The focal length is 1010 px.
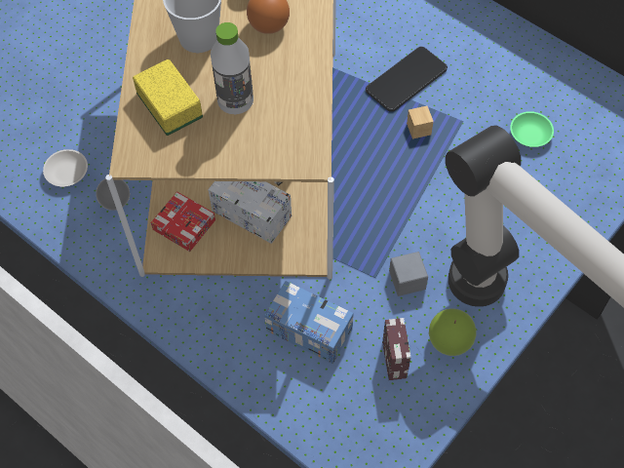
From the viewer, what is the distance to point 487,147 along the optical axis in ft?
4.654

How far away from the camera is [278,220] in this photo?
1.702 meters

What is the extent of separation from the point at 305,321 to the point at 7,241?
1.409 m

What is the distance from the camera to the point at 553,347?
2564mm

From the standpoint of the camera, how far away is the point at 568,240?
1.403 meters

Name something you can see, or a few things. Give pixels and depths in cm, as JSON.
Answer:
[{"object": "cup", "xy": [195, 28], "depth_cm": 149.4}, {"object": "box", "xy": [396, 349], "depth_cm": 154.2}]

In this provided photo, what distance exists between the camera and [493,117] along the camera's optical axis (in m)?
1.865

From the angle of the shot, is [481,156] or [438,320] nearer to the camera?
[481,156]

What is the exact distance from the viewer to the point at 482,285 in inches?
64.83

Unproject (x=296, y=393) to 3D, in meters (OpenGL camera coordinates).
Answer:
(-0.024, -0.254, -1.603)

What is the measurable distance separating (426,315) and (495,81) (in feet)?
1.678

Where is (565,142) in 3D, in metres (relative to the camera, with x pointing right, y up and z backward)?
(0.462, 0.166, -1.835)

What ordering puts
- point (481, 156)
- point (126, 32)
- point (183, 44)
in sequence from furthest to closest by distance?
point (126, 32) > point (183, 44) > point (481, 156)

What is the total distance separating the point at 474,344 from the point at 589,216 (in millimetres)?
326

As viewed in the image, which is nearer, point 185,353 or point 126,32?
point 185,353

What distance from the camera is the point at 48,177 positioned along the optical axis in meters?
1.792

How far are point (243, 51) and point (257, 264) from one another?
0.434 m

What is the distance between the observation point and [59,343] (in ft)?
4.222
